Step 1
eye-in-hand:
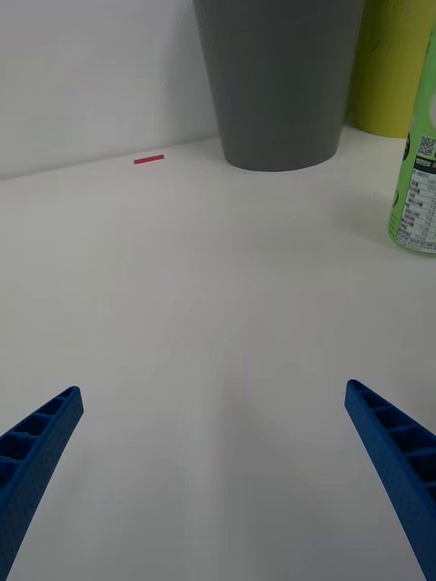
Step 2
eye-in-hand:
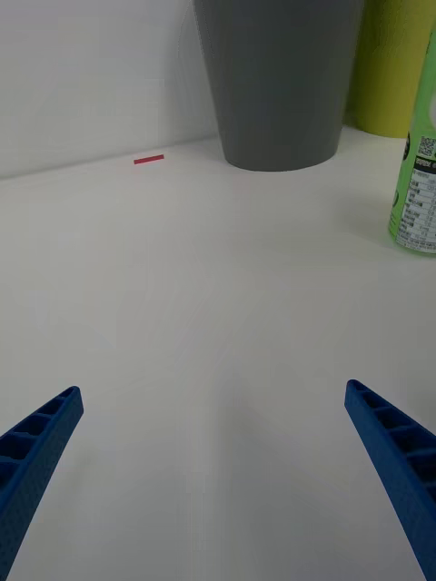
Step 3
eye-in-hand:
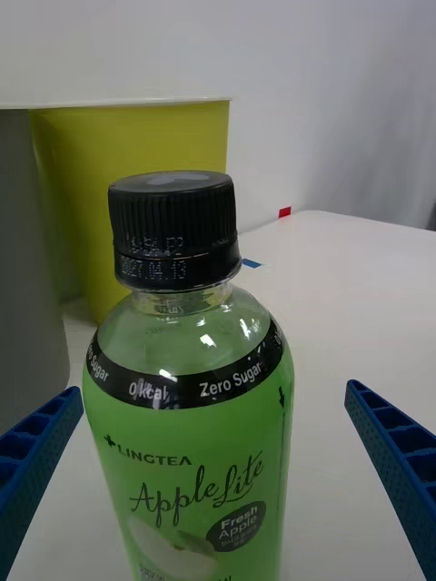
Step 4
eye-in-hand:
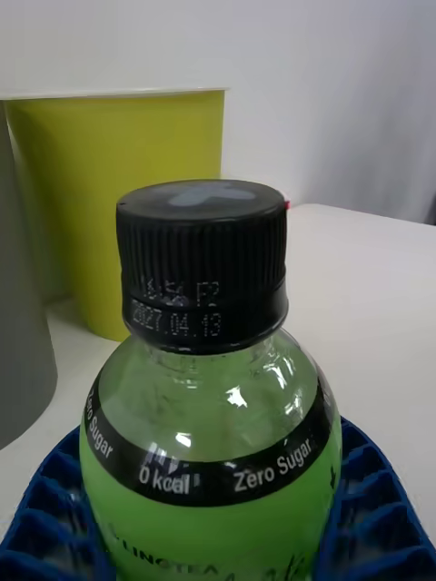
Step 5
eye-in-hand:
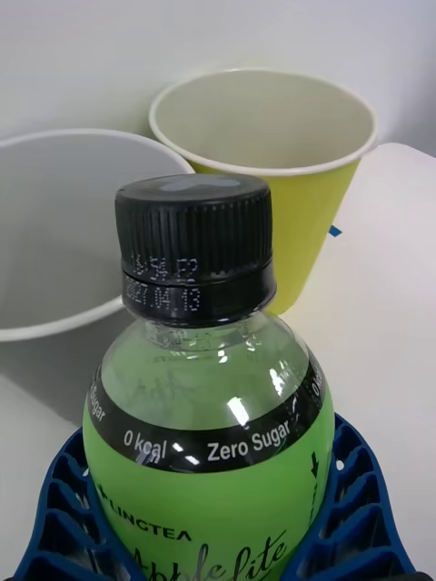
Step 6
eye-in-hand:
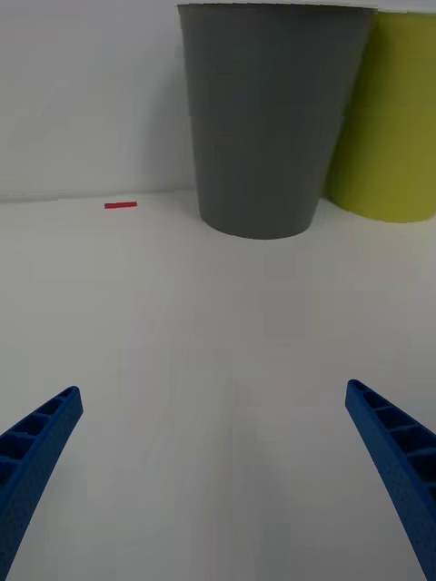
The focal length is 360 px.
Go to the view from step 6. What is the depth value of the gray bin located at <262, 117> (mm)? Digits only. 350
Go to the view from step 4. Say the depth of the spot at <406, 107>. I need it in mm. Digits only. 874
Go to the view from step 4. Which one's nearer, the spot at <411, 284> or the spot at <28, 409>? spot at <28, 409>
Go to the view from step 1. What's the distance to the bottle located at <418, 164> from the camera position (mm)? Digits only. 251
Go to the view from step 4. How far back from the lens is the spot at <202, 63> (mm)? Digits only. 493
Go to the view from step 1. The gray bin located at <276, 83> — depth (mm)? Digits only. 378
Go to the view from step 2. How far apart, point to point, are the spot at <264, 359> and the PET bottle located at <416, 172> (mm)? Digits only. 175
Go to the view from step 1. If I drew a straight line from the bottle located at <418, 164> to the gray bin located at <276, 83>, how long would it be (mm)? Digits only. 200
